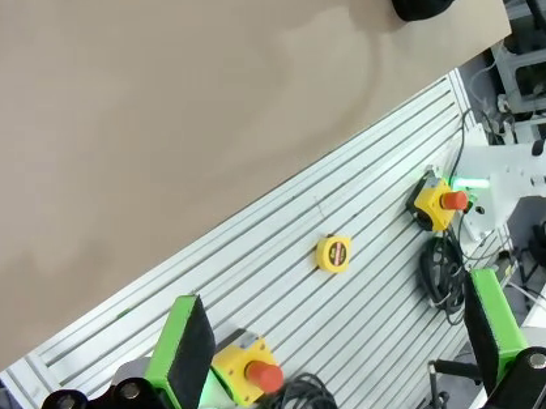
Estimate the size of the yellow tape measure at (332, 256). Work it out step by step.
Actual span ≈ 6.1 cm
Opposite edges: (332, 235), (332, 273)
Span in pixels = 273 − 235 = 38 px
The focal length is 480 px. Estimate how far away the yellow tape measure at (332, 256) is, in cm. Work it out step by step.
Depth = focal length × actual span / span in pixels = 480 × 6.1 / 38 = 77.1 cm
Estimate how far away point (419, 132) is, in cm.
96.0
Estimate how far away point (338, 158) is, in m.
0.802
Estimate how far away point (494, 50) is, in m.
2.743
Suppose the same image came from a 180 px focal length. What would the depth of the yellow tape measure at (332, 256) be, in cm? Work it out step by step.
Depth = focal length × actual span / span in pixels = 180 × 6.1 / 38 = 28.9 cm
